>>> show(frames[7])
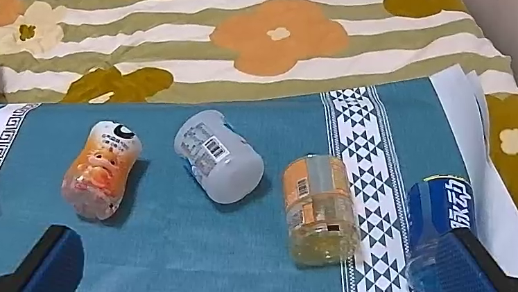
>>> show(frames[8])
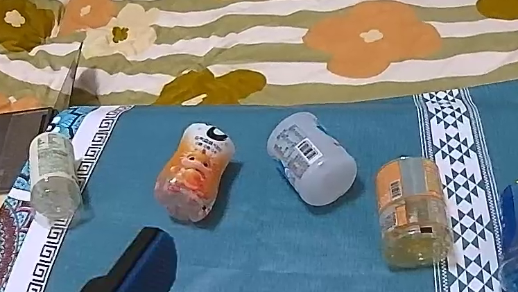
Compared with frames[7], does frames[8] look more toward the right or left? left
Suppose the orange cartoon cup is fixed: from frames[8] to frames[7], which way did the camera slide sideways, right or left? right
